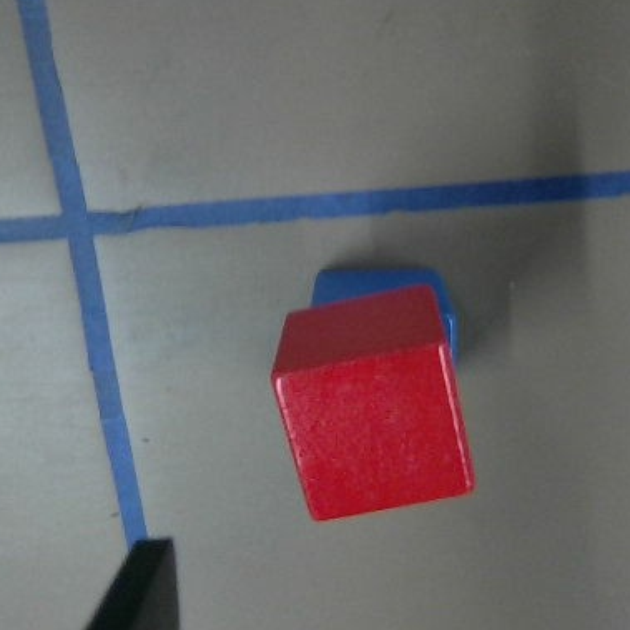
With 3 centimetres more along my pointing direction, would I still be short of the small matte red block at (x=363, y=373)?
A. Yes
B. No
A. Yes
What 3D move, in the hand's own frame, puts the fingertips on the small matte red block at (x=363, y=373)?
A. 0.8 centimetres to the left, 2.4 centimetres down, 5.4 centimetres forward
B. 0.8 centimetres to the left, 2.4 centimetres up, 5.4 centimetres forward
B. 0.8 centimetres to the left, 2.4 centimetres up, 5.4 centimetres forward
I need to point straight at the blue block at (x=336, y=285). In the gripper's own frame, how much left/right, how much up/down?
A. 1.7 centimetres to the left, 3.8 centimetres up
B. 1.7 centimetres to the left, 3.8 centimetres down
A. 1.7 centimetres to the left, 3.8 centimetres up
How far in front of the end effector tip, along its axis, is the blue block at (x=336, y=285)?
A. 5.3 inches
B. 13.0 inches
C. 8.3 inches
A. 5.3 inches
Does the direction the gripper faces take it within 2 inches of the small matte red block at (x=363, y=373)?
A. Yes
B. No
A. Yes
